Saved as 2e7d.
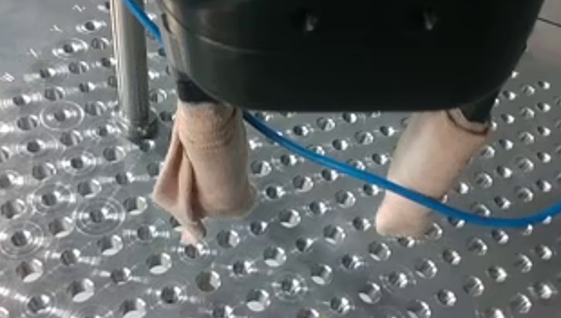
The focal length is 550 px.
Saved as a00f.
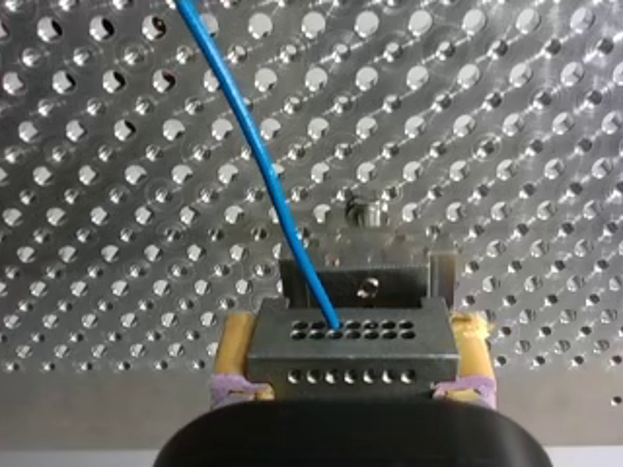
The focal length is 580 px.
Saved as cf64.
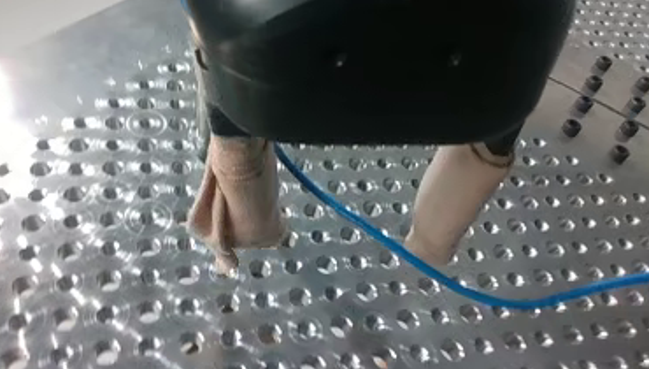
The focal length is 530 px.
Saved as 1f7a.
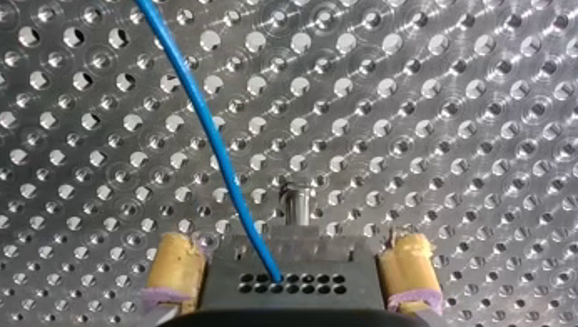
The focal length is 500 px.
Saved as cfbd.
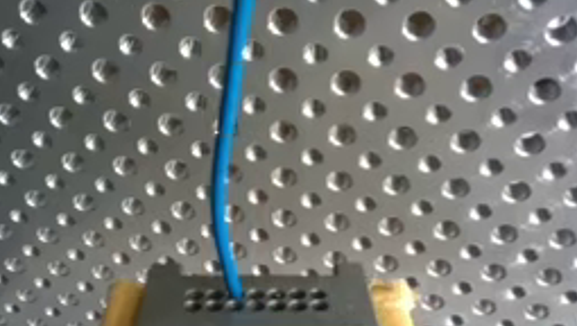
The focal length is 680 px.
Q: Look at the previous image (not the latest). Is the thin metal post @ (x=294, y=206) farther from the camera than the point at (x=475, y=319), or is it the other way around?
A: point at (x=475, y=319)
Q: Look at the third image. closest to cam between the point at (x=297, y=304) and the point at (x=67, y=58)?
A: point at (x=297, y=304)
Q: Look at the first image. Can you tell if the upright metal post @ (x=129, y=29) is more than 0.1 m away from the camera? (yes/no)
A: Yes.
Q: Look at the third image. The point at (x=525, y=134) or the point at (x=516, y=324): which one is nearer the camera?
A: point at (x=516, y=324)
